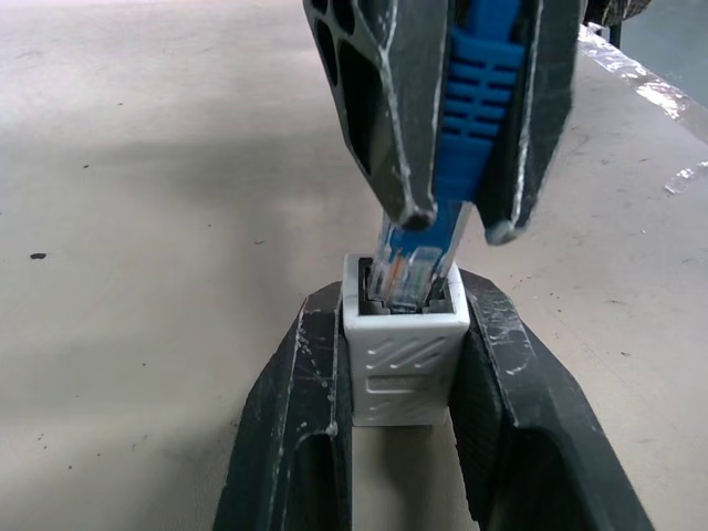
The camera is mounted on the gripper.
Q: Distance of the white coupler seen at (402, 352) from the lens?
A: About 7.6 centimetres
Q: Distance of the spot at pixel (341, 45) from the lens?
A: About 6.4 centimetres
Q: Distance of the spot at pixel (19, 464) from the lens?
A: About 8.2 centimetres
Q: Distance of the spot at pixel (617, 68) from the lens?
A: About 21.7 centimetres
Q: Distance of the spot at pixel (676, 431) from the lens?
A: About 8.9 centimetres
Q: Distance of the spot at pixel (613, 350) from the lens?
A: About 10.2 centimetres
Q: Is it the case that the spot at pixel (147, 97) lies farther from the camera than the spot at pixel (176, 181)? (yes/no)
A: Yes
